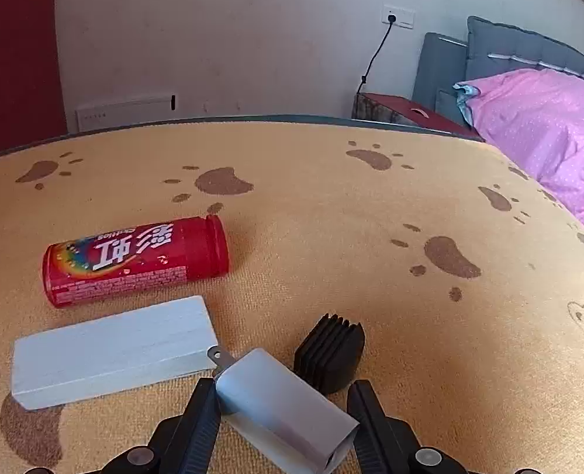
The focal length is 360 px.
Work out which of the spot at pixel x=314, y=260 and the spot at pixel x=487, y=86 is closer to the camera.
spot at pixel x=314, y=260
Find the distance between the spot at pixel x=289, y=272 and the camera. Measure in millimeters.
192
Could you work out the distance between the spot at pixel x=418, y=204 and the spot at pixel x=432, y=220, in millimeters?
23
Tell me the distance between the camera and the spot at pixel x=418, y=204. Measure in millimeters.
273
So how far away from us is the spot at pixel x=90, y=71 in this picture, in millimeters?
1139
Is it the spot at pixel x=1, y=288 or the spot at pixel x=432, y=220 that's farther from the camera?
spot at pixel x=432, y=220
What is the distance between the spot at pixel x=314, y=260 and the spot at pixel x=1, y=288, measured point to point, in millimeters?
185
